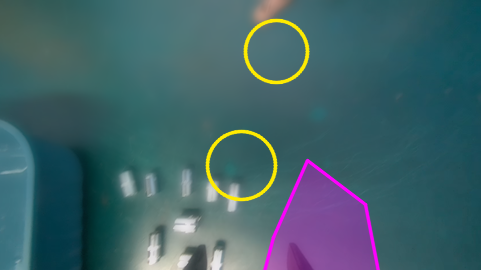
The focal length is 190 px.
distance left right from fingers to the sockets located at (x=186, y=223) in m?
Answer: Something like 0.060 m left.
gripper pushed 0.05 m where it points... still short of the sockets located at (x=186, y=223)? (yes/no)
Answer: yes
